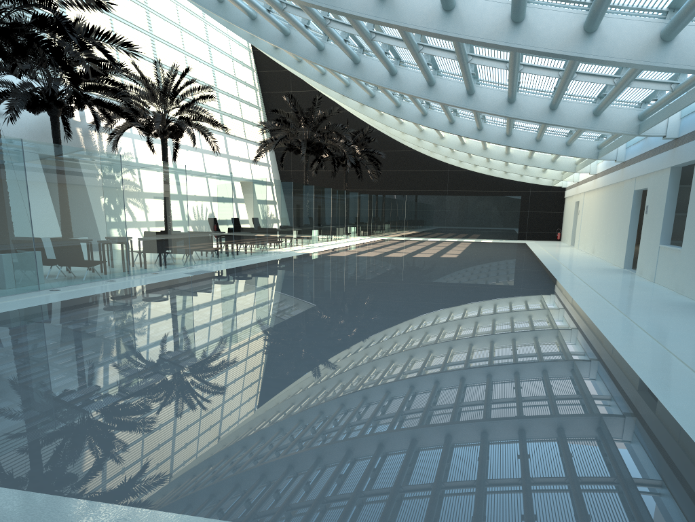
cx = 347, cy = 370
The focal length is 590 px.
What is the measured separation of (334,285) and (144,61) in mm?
19737

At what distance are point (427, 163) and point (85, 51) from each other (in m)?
30.5

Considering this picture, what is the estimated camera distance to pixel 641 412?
190 inches

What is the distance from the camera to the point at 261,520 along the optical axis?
303 centimetres

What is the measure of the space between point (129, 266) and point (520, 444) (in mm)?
11707

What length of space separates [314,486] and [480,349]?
4.08 m

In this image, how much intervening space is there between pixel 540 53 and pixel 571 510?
7.25 m

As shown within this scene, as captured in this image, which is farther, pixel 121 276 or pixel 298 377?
pixel 121 276

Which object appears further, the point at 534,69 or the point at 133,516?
the point at 534,69

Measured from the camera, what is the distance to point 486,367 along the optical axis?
20.3 ft

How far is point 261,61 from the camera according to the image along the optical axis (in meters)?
39.0

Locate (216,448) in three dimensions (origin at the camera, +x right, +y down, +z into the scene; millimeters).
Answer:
(-877, 514, 3953)

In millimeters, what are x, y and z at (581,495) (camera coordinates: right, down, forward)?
(1330, 708, 3366)

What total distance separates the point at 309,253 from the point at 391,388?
18.0 metres

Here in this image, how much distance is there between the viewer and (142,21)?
2654cm

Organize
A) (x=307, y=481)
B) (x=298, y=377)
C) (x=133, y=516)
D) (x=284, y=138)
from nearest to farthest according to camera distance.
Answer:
(x=133, y=516) → (x=307, y=481) → (x=298, y=377) → (x=284, y=138)

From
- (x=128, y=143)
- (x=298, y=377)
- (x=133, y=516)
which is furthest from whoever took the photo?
(x=128, y=143)

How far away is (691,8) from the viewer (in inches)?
256

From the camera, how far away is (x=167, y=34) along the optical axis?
28.5 meters

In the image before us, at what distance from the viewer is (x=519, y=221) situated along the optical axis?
37498mm

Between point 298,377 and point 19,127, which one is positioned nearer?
point 298,377

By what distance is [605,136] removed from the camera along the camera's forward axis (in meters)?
18.7

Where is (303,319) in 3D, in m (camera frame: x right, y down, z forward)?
(-0.65, -0.77, 8.79)
